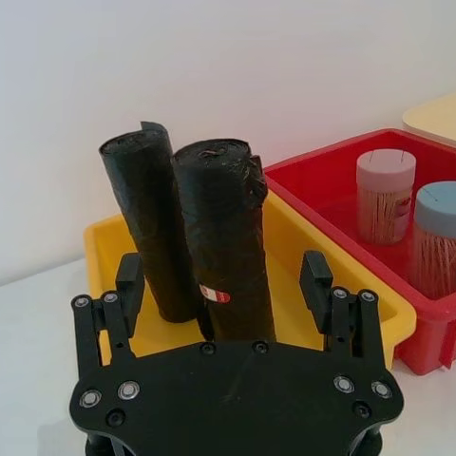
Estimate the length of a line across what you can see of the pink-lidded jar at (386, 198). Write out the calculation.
True size ≈ 9.2 cm
Endpoints: (386, 148), (386, 245)
Apparent size = 245 - 148 = 97 px
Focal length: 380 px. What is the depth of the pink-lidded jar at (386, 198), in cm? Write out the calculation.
Distance from the camera = focal length × true size / apparent size = 380 × 9.2 / 97 = 36.0 cm
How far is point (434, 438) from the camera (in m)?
0.216
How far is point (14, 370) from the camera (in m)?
0.323
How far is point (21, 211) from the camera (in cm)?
41.5
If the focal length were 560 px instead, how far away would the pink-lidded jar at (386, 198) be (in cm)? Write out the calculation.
Distance from the camera = focal length × true size / apparent size = 560 × 9.2 / 97 = 53.1 cm
